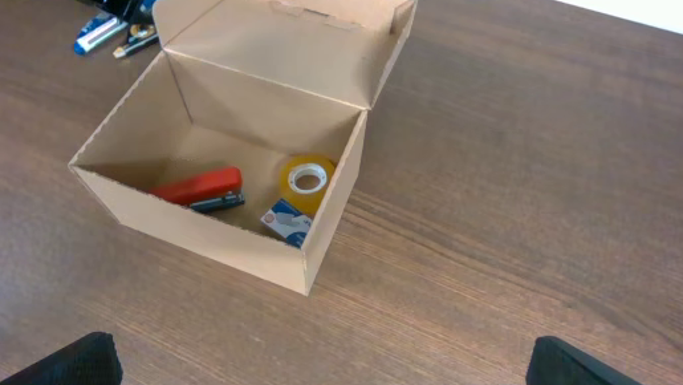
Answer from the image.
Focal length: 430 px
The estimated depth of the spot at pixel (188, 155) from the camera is 44 cm.
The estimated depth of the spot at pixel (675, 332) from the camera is 37 cm.
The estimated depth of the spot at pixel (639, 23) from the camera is 58 cm.
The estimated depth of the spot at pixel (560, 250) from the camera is 41 cm.
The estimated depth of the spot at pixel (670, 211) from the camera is 43 cm.
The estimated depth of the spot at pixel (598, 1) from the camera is 58 cm.
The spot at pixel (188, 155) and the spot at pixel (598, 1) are 56 cm apart.
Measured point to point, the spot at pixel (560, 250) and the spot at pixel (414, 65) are 26 cm apart.
